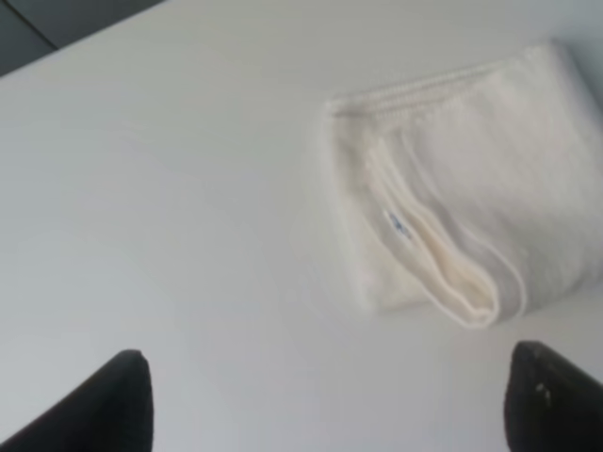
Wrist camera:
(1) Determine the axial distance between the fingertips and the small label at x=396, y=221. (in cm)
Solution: 28.6 cm.
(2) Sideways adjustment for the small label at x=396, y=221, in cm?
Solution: Right: 6.4 cm.
